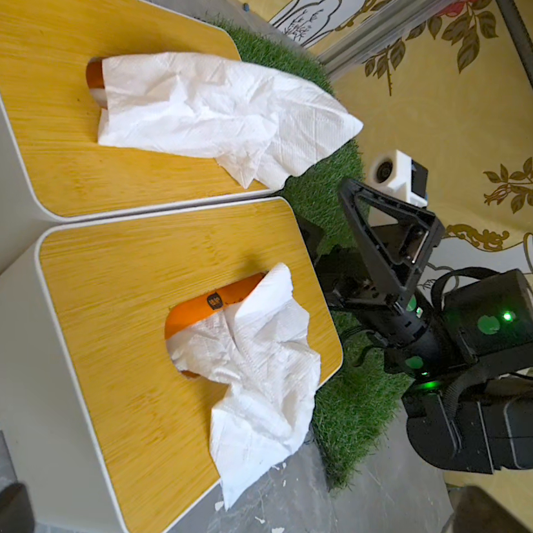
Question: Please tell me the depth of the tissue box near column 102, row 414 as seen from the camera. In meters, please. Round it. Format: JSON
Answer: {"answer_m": 0.17}

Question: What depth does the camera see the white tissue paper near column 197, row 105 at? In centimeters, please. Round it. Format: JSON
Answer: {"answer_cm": 22}

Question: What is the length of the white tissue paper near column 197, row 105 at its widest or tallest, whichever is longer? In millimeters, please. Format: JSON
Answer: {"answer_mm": 132}

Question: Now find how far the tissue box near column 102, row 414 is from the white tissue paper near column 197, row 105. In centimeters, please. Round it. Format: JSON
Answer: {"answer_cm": 14}

